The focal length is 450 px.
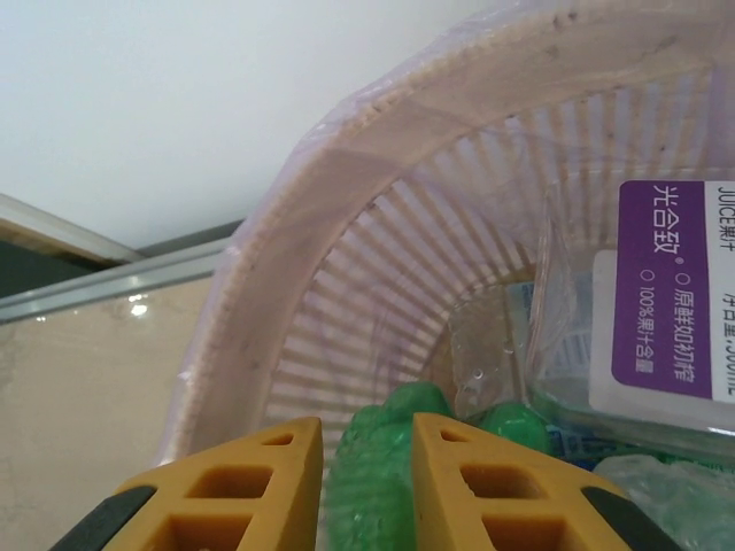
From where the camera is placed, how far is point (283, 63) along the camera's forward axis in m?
0.368

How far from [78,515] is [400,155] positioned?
1.956 ft

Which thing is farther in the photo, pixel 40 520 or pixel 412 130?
pixel 40 520

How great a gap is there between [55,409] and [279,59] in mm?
528

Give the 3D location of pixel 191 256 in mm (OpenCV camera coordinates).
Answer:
(-219, -20, 570)

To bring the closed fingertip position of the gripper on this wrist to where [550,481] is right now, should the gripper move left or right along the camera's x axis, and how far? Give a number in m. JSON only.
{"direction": "right", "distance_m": 0.026}

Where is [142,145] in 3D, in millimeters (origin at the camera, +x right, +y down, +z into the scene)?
(-230, -132, 466)

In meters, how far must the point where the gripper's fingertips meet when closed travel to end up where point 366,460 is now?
0.019

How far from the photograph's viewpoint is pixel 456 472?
0.224 feet

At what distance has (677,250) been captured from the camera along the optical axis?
103mm

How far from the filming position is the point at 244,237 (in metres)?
0.098

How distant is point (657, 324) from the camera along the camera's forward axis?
9.9cm

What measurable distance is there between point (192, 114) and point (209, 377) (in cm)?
39.3

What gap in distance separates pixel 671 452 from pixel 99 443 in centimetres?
58.9

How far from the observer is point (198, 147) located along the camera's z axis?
47.1 centimetres

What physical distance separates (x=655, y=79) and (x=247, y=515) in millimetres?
108

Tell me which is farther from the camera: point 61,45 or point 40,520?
point 40,520

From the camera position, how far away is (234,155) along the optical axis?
1.588 ft

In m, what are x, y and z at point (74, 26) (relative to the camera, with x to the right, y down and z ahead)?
(-0.215, -0.182, 0.332)

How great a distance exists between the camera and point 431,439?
0.079 metres

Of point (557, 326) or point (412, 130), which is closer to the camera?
point (412, 130)

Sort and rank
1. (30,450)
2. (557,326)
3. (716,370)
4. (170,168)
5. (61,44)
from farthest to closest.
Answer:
1. (30,450)
2. (170,168)
3. (61,44)
4. (557,326)
5. (716,370)

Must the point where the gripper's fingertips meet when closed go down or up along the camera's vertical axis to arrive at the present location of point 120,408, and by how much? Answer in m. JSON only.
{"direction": "down", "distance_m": 0.126}

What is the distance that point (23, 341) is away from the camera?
661 millimetres

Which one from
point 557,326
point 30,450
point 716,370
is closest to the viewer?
point 716,370

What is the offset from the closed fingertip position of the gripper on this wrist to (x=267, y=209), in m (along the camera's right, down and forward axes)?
(-0.022, -0.048, 0.004)
